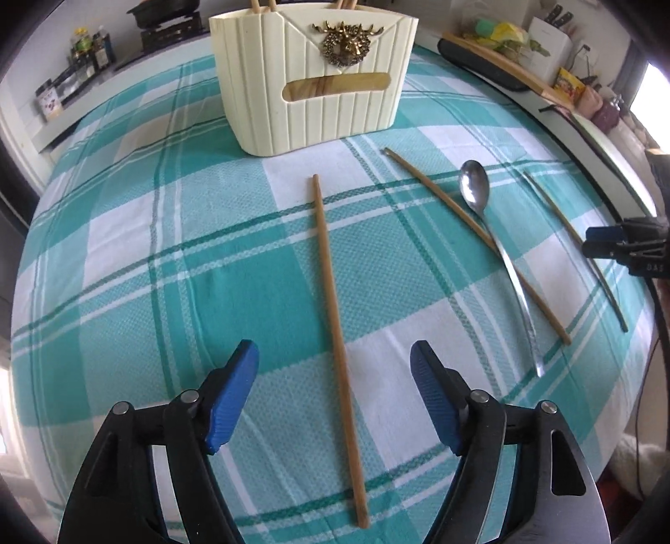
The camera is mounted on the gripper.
How far from the camera would you say point (527, 244) is?
A) 0.10 m B) 0.18 m C) 0.31 m D) 0.06 m

B) 0.18 m

depth from camera for point (426, 466)
A) 0.31 m B) 0.18 m C) 0.11 m D) 0.06 m

C) 0.11 m

How far away from the viewer does point (188, 347) sit?
A) 0.09 m B) 0.06 m C) 0.13 m

C) 0.13 m

distance camera point (522, 255)
A) 0.48 m B) 0.24 m C) 0.17 m D) 0.34 m

C) 0.17 m

Please tell me whether point (437, 308) or point (367, 460) is farther from the camera.
A) point (367, 460) B) point (437, 308)

B) point (437, 308)

What is the distance between the camera and point (266, 327)?
A) 0.07 m B) 0.14 m C) 0.03 m D) 0.02 m

B) 0.14 m

